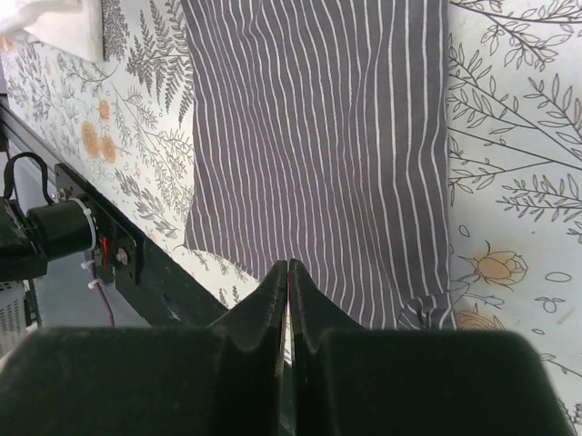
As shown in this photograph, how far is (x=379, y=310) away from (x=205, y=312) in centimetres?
19.0

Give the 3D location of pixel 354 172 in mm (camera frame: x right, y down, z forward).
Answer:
(33, -27, 190)

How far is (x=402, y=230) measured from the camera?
174 mm

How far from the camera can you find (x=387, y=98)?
0.17 m

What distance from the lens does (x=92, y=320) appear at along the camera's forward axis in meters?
0.56

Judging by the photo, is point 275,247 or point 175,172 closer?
point 275,247

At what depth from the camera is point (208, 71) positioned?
0.784 feet

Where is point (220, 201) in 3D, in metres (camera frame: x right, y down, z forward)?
(-0.053, -0.016, 0.269)

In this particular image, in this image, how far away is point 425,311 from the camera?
0.17 m

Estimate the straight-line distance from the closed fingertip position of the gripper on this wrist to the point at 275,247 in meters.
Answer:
0.10

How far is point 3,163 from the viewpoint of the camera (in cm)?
59.8

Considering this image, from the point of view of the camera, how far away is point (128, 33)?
0.939 ft

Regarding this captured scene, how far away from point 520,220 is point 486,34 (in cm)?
7.6

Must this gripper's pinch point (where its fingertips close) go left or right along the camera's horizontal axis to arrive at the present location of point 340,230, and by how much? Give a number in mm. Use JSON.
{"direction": "right", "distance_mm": 29}

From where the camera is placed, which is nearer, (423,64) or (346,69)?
(423,64)

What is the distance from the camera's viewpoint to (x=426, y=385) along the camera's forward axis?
31 mm

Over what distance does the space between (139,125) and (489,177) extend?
280 mm

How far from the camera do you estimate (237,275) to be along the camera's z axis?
0.923ft

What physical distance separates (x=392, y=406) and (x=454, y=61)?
0.508 feet

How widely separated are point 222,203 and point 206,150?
40mm

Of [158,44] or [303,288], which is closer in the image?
[303,288]

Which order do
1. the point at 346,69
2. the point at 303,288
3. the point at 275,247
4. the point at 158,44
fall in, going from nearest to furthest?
the point at 303,288 → the point at 346,69 → the point at 275,247 → the point at 158,44

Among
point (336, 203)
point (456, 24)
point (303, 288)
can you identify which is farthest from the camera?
point (336, 203)

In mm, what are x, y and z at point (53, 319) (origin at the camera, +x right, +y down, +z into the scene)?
(-495, 202, 734)

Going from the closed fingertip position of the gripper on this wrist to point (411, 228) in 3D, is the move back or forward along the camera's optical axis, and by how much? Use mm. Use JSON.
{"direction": "forward", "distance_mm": 22}

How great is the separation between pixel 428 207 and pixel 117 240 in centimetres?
34.6

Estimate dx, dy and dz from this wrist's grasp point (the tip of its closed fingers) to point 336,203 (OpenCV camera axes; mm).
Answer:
(26, -29, 52)
